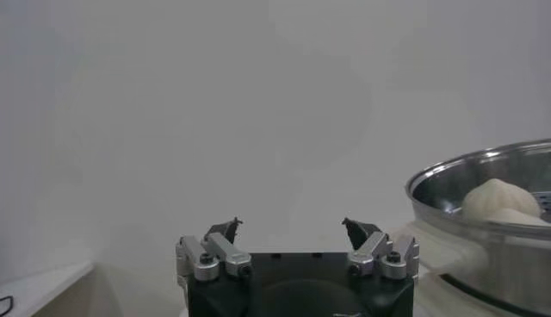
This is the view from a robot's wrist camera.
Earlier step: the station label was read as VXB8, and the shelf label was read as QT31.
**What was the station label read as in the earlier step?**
The station label was read as VXB8.

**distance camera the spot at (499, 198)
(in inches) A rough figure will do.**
13 in.

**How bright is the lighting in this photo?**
Fairly dim

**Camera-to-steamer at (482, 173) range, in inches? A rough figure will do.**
15 in.

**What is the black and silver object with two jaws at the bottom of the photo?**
A robot gripper

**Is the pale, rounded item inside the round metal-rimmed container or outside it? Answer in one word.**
Inside

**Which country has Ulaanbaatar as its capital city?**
Mongolia

